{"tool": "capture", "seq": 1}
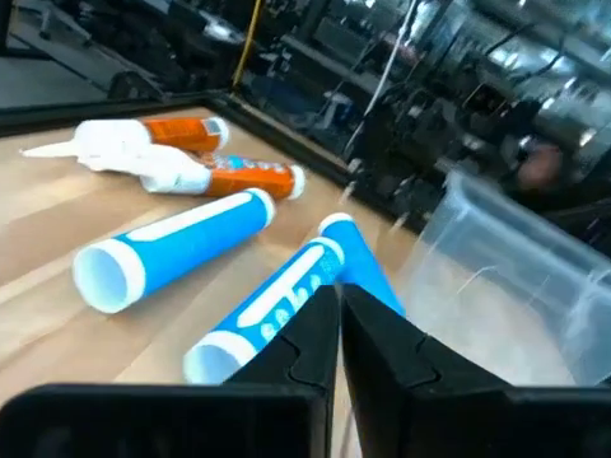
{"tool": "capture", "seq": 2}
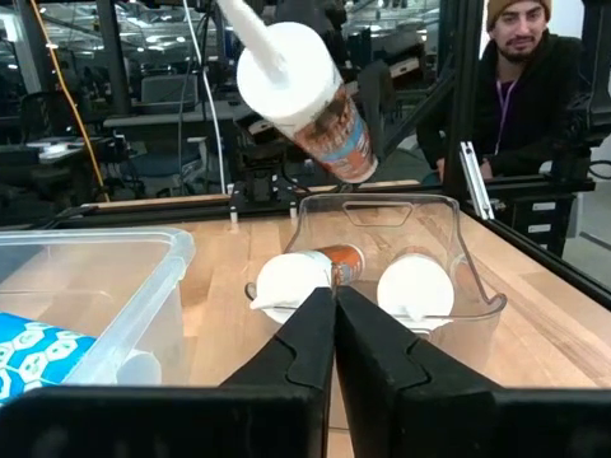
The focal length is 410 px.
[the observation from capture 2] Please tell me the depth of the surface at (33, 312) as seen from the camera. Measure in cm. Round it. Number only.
29
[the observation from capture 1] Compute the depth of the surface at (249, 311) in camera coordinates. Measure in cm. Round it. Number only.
28
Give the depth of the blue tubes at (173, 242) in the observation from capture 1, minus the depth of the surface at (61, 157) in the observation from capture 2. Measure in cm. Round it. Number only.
-189
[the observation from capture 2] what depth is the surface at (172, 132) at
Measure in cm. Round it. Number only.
136
